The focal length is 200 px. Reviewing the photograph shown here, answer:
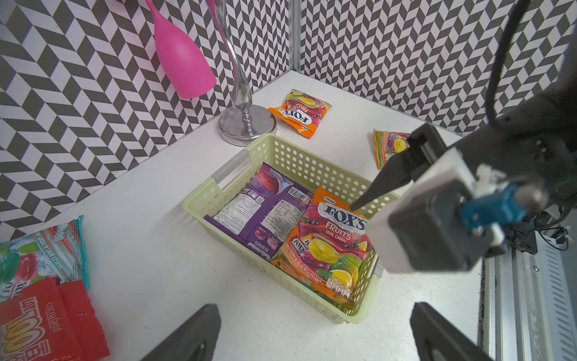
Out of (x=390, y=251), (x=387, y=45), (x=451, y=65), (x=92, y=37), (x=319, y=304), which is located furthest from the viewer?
(x=387, y=45)

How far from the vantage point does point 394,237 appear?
0.101 metres

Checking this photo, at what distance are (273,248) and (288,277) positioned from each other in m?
0.072

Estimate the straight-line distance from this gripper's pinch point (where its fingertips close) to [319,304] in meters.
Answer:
0.195

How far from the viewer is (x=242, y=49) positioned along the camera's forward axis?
584 millimetres

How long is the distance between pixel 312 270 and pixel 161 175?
0.387 meters

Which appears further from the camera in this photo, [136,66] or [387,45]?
[387,45]

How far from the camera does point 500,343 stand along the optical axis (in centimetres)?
29.5

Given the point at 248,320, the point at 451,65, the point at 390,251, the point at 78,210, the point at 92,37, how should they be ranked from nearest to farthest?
1. the point at 390,251
2. the point at 248,320
3. the point at 92,37
4. the point at 78,210
5. the point at 451,65

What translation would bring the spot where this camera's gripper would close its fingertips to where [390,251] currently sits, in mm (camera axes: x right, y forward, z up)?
(46, 11, 21)

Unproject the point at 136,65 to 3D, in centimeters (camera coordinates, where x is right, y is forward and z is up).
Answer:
(-32.4, 39.2, 22.7)

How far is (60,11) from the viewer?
0.296m

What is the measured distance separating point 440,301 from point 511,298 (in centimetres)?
12.4

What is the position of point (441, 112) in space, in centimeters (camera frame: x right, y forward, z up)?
(44.9, 65.9, 24.1)

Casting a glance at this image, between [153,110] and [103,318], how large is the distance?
0.379m

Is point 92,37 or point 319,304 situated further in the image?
point 92,37

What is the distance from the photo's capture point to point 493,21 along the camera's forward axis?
0.484 m

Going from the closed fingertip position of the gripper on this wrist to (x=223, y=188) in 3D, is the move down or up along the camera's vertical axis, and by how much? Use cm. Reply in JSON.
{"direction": "up", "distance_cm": 5.4}

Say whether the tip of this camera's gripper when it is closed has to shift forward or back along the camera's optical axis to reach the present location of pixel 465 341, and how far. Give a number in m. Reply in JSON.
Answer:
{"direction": "back", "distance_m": 0.034}

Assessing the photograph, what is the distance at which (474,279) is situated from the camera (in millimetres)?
350

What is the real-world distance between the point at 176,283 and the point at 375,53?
0.797m

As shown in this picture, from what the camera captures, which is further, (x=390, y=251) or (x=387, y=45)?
(x=387, y=45)

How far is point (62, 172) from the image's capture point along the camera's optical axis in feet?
1.202

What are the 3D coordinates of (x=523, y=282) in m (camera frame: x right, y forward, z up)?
(0.381, 0.348, -0.149)

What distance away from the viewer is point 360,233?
347 mm

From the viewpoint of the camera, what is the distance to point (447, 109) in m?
0.645

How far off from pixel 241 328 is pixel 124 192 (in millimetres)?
360
